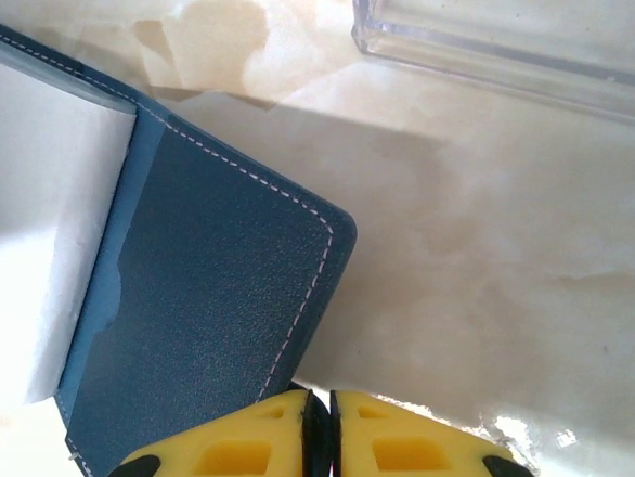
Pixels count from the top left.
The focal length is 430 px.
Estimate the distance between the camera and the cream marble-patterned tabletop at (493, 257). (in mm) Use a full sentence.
Along the camera's viewing axis, the cream marble-patterned tabletop at (493, 257) is 98 mm out.

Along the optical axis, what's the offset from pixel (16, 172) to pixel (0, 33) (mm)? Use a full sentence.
The depth offset of pixel (0, 33) relative to pixel (16, 172) is 20 mm.

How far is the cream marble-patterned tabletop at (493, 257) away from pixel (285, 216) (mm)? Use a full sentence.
A straight line from the cream marble-patterned tabletop at (493, 257) to pixel (285, 216) would be 49 mm long.

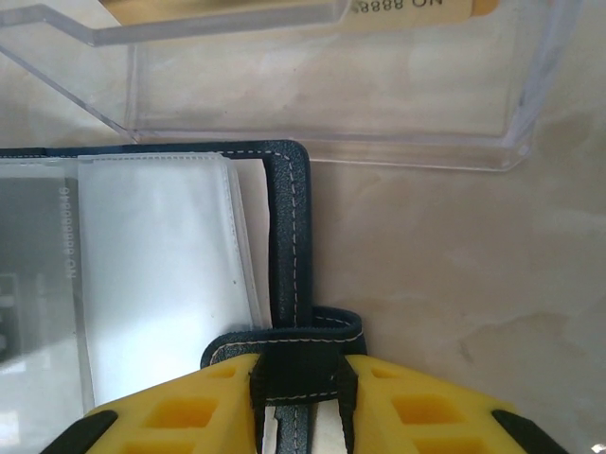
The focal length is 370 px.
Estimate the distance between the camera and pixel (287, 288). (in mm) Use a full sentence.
Along the camera's viewing axis, pixel (287, 288) is 91 mm out.

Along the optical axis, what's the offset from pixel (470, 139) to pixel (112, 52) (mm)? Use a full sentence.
The depth offset of pixel (112, 52) relative to pixel (470, 139) is 38 mm.

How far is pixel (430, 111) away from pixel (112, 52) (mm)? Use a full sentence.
A straight line from pixel (430, 111) to pixel (112, 52) would be 100 mm long.

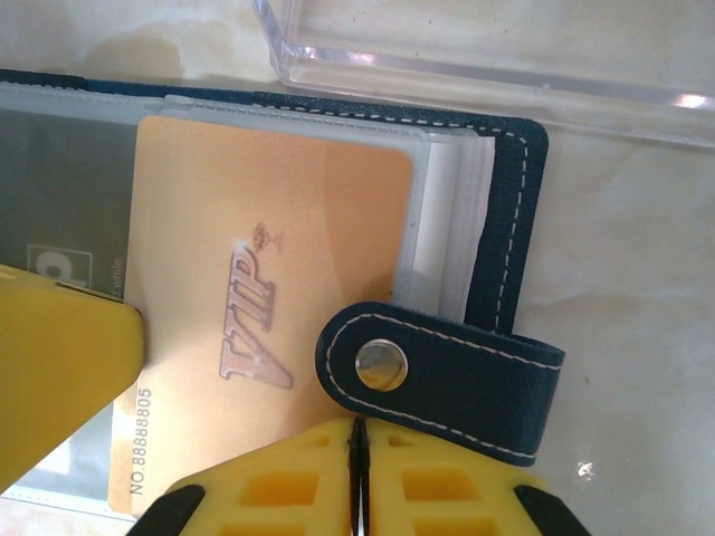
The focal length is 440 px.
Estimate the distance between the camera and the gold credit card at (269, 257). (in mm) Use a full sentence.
Along the camera's viewing axis, the gold credit card at (269, 257) is 86 mm out.

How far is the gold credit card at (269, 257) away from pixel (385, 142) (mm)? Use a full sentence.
A straight line from the gold credit card at (269, 257) to pixel (385, 142) would be 31 mm long.

